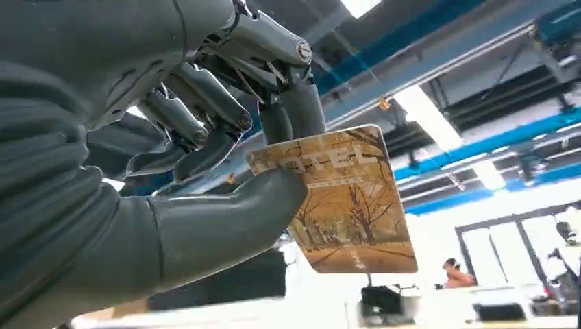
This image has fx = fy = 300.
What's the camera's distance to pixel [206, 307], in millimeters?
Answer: About 505 mm from the camera.
